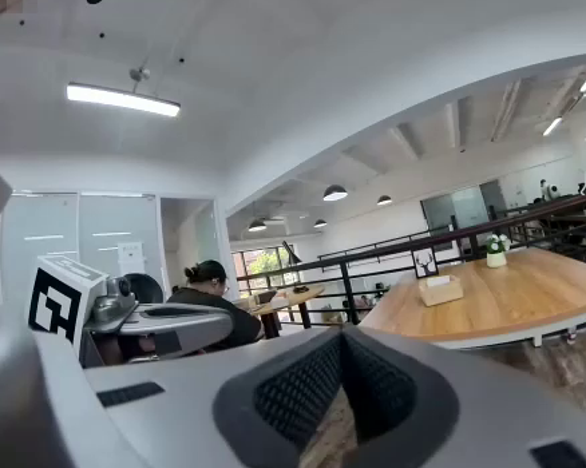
Operator: depth of the spot at pixel (463,76)
Give it in cm. Number only.
Robot: 103
Operator: depth of the spot at pixel (250,91)
Give it in cm. Number only.
Robot: 276
Operator: depth of the spot at pixel (471,119)
Give it in cm. Number only.
Robot: 327
Operator: depth of the spot at pixel (189,183)
Give it in cm. Number only.
Robot: 328
Operator: depth of the spot at pixel (201,99)
Give it in cm. Number only.
Robot: 273
Operator: depth of the spot at pixel (389,238)
Give it in cm. Number only.
Robot: 613
